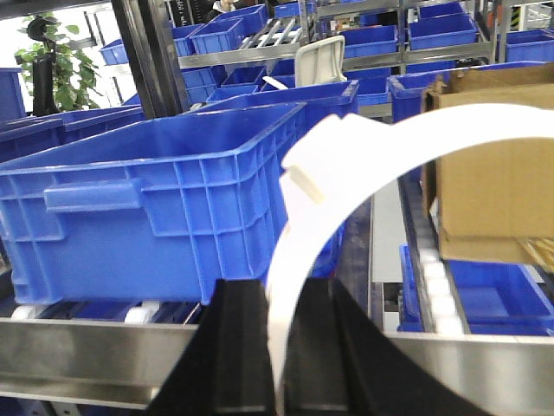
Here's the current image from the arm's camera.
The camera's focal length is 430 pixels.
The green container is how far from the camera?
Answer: This photo doesn't show any green container.
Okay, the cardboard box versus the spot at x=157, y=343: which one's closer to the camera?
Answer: The spot at x=157, y=343
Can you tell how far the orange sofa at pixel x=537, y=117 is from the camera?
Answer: The camera can't see the orange sofa from here.
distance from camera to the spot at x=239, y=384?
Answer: 0.078 meters
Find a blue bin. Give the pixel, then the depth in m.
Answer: x=173, y=199, 0.438 meters
